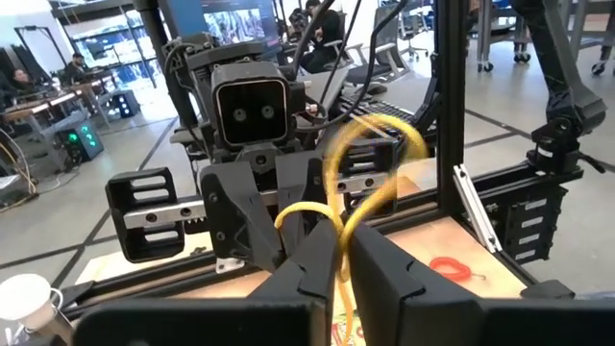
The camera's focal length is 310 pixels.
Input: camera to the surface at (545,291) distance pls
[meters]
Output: 0.41 m
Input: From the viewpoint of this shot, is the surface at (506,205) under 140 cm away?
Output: yes
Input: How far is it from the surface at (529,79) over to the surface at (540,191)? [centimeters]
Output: 409 cm
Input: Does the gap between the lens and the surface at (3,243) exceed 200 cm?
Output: yes
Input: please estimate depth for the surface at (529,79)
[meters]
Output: 3.79 m
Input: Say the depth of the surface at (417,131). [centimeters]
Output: 51 cm
